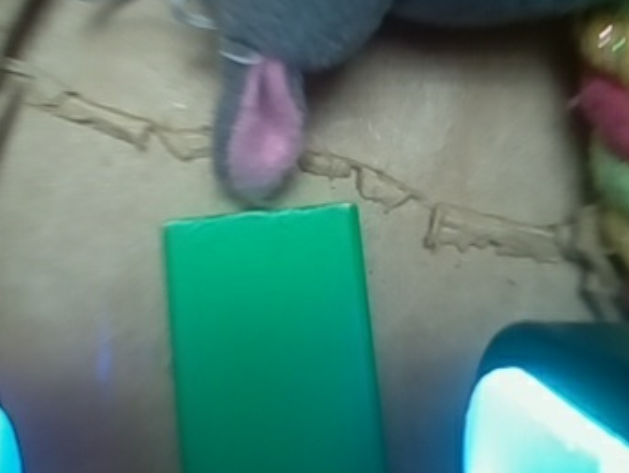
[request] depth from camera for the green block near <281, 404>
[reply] 8.9 cm
